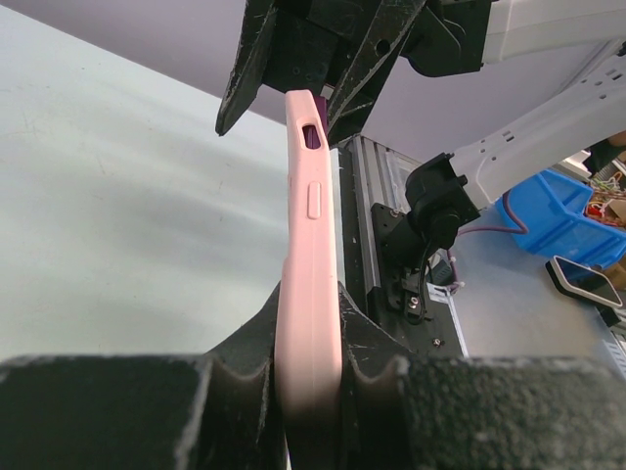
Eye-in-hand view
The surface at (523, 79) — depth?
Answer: I'd say 0.683 metres.
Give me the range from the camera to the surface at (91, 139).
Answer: Its depth is about 0.443 metres.
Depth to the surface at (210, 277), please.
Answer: 0.388 metres or so.
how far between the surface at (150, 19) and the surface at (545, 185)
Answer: 0.750 metres
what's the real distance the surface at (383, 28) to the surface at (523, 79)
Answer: They're about 0.603 metres apart.
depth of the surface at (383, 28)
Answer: 0.212 metres, roughly.
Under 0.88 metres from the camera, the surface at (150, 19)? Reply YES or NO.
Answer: YES
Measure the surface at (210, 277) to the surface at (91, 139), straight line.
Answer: About 0.226 metres.
